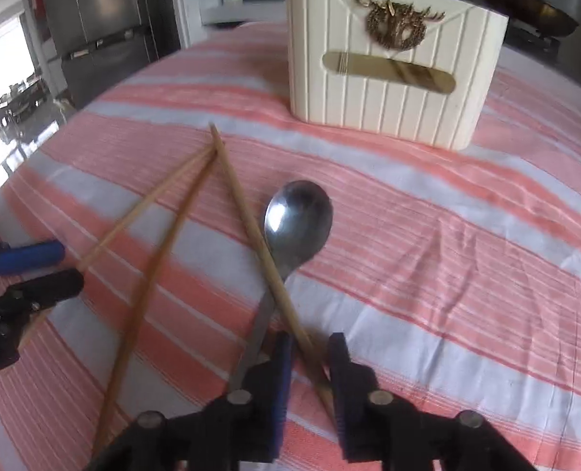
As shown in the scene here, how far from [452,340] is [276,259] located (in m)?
0.096

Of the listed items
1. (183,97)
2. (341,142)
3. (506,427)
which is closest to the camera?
(506,427)

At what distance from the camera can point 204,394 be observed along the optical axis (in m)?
0.109

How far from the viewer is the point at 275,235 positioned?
148 mm

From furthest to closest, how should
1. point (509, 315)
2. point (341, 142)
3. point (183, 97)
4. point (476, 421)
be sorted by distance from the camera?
point (183, 97), point (341, 142), point (509, 315), point (476, 421)

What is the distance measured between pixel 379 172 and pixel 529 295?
12.5cm

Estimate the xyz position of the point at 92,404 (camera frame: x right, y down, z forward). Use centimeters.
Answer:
(-10.0, 8.0, 10.3)

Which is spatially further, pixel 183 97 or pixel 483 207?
pixel 183 97

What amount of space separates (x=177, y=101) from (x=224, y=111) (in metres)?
0.075

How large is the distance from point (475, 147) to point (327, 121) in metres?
0.129

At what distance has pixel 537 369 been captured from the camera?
99 millimetres

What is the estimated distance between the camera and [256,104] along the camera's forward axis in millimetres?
260

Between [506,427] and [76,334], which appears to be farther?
[76,334]

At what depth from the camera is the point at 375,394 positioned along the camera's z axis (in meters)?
0.075

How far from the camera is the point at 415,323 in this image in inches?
4.89

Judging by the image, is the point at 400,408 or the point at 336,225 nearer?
the point at 400,408

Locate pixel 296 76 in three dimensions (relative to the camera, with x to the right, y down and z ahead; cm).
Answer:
(0.3, -12.6, 20.9)

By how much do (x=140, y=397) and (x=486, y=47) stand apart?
28.5 cm

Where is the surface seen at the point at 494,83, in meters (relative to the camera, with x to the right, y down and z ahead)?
(0.312, -0.251, 0.335)

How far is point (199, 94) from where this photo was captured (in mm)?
288

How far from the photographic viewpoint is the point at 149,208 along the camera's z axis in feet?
0.598

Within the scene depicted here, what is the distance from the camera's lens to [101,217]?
18.3 centimetres

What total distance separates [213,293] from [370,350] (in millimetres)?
79
